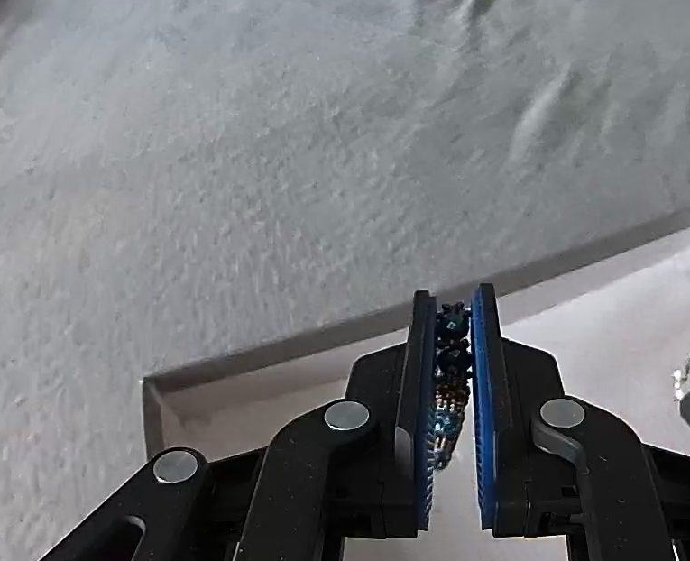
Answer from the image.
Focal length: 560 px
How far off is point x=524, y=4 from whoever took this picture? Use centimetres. I'd estimate 44.6 centimetres.
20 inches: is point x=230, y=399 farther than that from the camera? nope
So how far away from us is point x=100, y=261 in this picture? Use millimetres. Somewhere near 275 millimetres.
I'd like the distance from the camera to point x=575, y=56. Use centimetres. Looks like 39.0 centimetres.
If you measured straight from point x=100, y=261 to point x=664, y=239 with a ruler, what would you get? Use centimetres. About 28.6 centimetres.
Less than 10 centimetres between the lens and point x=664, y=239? nope
